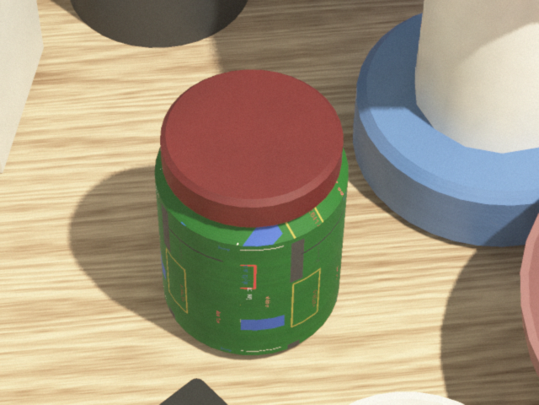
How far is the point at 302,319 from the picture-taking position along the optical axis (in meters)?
0.56

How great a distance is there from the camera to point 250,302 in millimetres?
536

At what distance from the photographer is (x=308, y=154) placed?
0.51 metres

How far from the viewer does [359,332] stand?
0.58 metres

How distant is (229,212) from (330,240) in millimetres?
49

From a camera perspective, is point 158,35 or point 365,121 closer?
point 365,121

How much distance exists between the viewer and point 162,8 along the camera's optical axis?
655 mm

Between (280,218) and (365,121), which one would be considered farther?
(365,121)

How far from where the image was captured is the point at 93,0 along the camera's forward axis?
2.182 feet

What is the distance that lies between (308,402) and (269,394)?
0.01 m

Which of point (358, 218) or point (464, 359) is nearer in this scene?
point (464, 359)

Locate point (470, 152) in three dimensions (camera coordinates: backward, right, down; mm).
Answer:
(-591, 81, -20)

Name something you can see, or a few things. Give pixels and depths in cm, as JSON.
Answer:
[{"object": "jar", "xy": [251, 210], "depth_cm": 49.8}]

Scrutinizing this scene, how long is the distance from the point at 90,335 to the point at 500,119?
18.2cm

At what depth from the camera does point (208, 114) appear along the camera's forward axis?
0.52 meters

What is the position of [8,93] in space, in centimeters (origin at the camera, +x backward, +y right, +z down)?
(-62.1, -11.1, -4.6)

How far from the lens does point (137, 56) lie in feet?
2.20

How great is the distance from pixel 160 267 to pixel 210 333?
0.166ft
